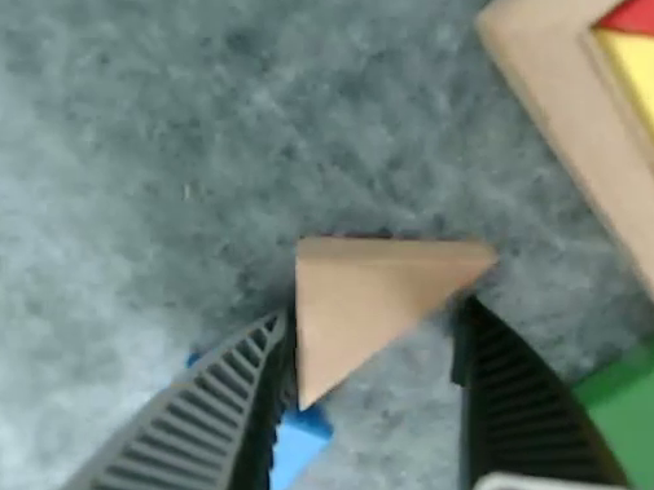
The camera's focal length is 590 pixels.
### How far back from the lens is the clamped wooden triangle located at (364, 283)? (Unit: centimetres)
10.1 centimetres

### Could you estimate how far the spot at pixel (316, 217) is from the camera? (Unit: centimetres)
10.0 centimetres

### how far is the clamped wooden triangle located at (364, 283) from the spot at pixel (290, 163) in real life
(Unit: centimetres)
2.4 centimetres

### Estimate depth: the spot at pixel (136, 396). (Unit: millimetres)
120 millimetres

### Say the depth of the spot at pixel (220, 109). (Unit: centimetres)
9.0 centimetres

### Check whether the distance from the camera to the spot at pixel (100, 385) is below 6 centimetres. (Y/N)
N

